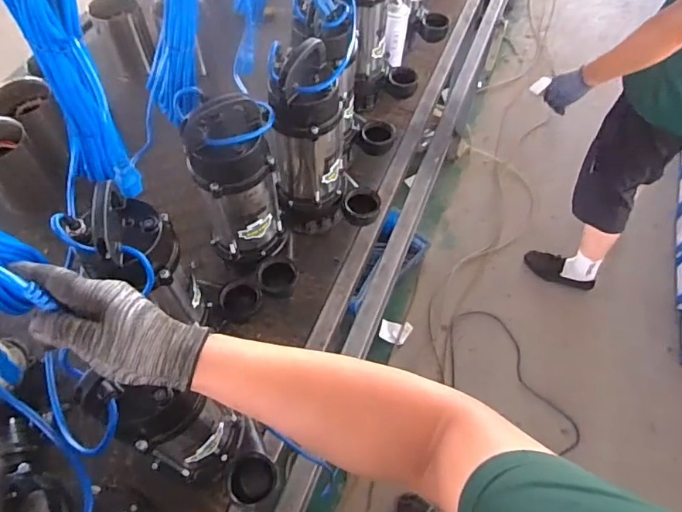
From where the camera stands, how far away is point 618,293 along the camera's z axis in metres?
1.898

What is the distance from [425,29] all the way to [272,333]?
3.000 ft

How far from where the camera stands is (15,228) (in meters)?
1.085

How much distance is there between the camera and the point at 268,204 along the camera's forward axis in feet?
2.788

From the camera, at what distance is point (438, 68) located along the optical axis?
136.9 cm

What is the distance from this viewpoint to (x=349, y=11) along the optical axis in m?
0.887

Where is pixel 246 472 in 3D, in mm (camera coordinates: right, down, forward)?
(-144, 331, 757)

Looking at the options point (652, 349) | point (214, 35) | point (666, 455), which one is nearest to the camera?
point (214, 35)

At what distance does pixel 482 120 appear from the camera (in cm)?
257.4

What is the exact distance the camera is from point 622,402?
1.653 m

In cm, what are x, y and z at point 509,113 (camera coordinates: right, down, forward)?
(83.9, -70.9, 246.7)

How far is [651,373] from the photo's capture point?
1711 millimetres

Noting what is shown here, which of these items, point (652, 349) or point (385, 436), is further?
point (652, 349)

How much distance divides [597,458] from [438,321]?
669 millimetres

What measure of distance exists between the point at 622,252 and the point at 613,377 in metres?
0.486

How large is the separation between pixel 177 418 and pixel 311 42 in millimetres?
576

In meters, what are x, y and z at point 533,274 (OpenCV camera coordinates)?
(0.761, 0.075, 1.960)

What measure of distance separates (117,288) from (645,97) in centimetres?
153.0

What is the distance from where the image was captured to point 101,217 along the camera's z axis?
580 millimetres

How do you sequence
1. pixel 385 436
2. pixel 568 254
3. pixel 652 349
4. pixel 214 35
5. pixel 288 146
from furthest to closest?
pixel 568 254 → pixel 652 349 → pixel 214 35 → pixel 288 146 → pixel 385 436

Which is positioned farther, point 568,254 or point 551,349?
point 568,254

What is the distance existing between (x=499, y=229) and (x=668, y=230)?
0.764 metres
